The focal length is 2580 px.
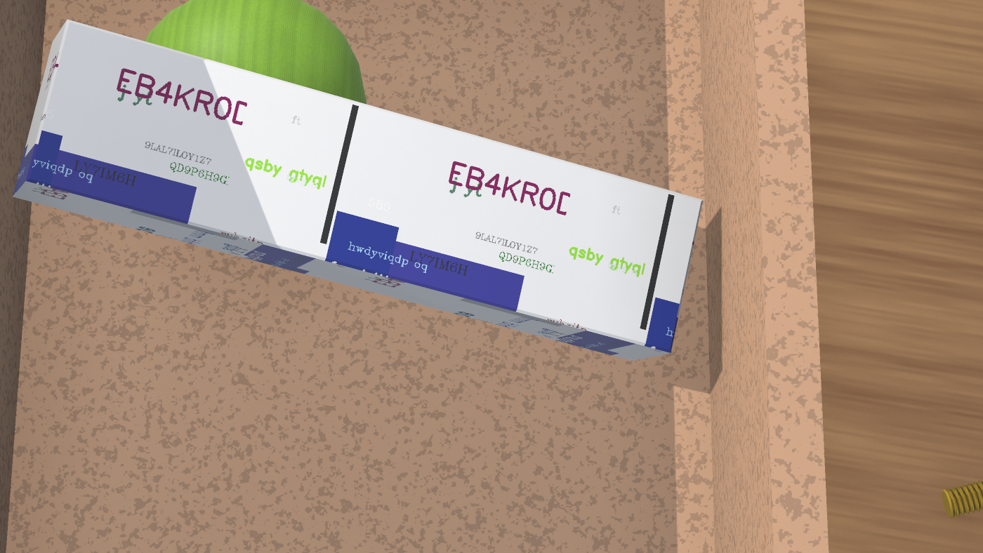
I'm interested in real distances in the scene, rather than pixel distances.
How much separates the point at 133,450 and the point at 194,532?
36mm

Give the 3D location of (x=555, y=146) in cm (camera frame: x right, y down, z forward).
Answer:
(2.2, -4.5, 90.0)

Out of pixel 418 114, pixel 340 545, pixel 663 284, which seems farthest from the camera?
pixel 418 114

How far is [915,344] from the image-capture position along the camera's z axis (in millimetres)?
874

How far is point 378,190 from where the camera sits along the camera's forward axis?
0.770 m

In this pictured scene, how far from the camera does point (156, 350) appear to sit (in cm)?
87.6

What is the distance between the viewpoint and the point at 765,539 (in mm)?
647

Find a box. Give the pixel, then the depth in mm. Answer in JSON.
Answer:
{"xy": [356, 194], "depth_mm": 768}

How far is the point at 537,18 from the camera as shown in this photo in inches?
36.15

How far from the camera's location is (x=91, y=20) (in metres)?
0.922

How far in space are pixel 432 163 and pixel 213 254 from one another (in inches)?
5.48

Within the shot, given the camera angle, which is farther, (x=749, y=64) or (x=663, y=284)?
(x=663, y=284)

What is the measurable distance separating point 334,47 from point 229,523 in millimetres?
162

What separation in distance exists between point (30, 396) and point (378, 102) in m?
0.159

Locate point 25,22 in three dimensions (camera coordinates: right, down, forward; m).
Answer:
(-0.160, -0.088, 0.888)

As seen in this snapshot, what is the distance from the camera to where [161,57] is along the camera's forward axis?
0.756m

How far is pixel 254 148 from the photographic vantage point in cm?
76.1

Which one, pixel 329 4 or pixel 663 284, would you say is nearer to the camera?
pixel 663 284
